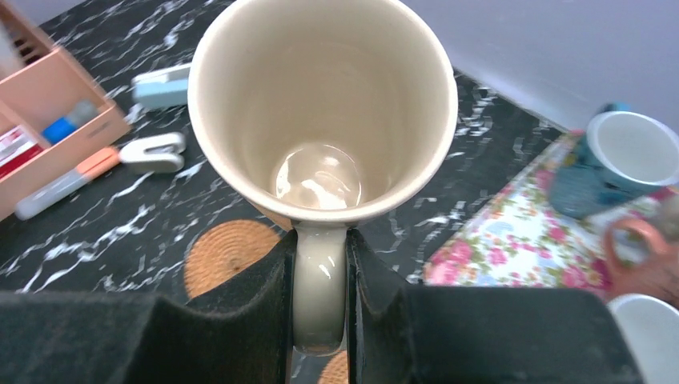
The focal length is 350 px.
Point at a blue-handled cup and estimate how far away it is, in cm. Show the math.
Pixel: (602, 162)
Endpoints: (594, 117), (626, 202)
Apparent size = sqrt((626 - 594)**2 + (202 - 117)**2) = 91 px
Real size ~ 8.4 cm
Depth = focal length * real size / apparent size = 350 * 8.4 / 91 = 32.3 cm
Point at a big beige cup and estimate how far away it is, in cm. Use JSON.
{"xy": [323, 90], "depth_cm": 16.1}
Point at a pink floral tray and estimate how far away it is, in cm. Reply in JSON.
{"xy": [522, 246], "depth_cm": 37.5}
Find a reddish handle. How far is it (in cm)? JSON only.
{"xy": [632, 224], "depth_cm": 31.1}
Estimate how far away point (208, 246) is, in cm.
37.1
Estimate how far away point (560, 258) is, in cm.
36.8
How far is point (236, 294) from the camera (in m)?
0.077
